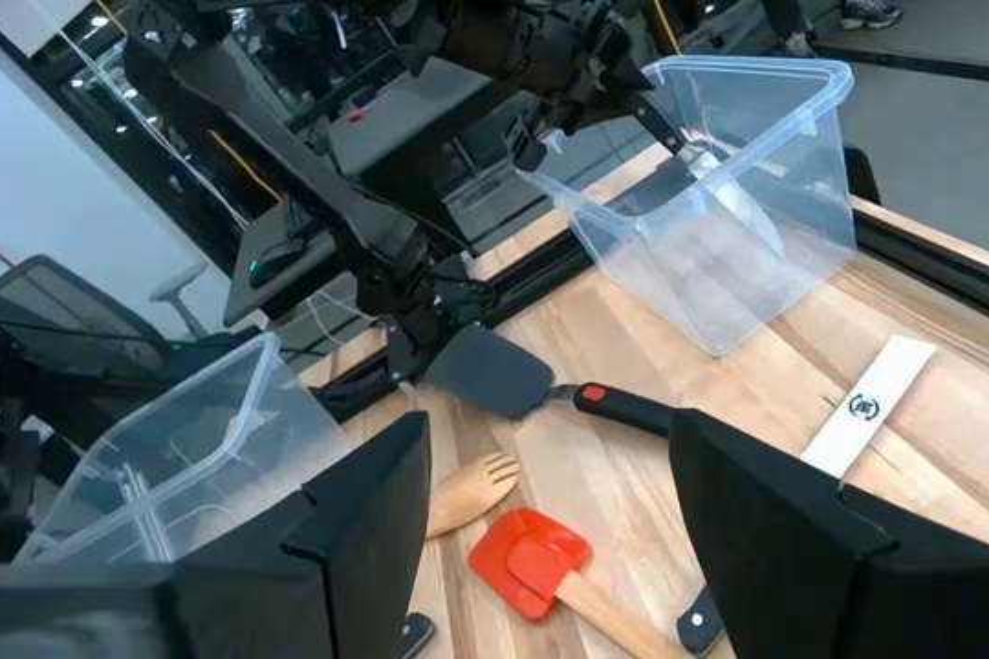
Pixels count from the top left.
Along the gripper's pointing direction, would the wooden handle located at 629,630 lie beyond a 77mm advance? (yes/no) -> Yes
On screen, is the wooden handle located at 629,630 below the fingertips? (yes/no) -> Yes
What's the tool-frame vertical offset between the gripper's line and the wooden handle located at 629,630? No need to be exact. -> Down 228mm
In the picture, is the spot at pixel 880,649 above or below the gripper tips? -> Below
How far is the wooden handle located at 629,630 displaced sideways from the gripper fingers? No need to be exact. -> Right 62mm
